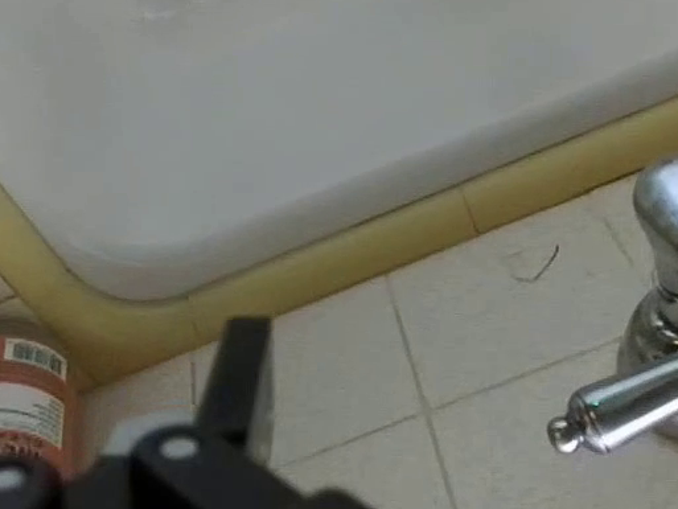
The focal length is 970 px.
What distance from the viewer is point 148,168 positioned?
0.50 meters

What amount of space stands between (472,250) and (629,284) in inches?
3.21

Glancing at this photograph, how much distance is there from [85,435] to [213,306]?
0.09 m

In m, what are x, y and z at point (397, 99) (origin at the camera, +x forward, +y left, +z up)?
(0.495, -0.030, 0.079)

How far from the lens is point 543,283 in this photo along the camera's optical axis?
44.5 centimetres

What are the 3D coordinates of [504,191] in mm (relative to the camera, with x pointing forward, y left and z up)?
(480, -82, 31)

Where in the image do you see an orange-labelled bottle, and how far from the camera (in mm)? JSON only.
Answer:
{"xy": [1, 403], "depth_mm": 422}

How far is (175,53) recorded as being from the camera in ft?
1.77

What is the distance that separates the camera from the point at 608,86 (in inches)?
18.61

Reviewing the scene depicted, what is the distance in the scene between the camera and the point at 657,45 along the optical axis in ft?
1.55

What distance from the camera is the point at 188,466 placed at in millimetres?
112

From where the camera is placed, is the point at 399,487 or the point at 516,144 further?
the point at 516,144

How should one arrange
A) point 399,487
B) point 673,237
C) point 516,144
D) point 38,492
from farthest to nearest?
1. point 516,144
2. point 399,487
3. point 673,237
4. point 38,492

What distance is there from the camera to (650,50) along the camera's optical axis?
0.47 meters

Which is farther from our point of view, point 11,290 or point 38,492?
point 11,290

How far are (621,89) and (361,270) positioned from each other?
156mm

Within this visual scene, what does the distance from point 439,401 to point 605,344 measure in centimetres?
7.5

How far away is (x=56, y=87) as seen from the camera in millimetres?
486
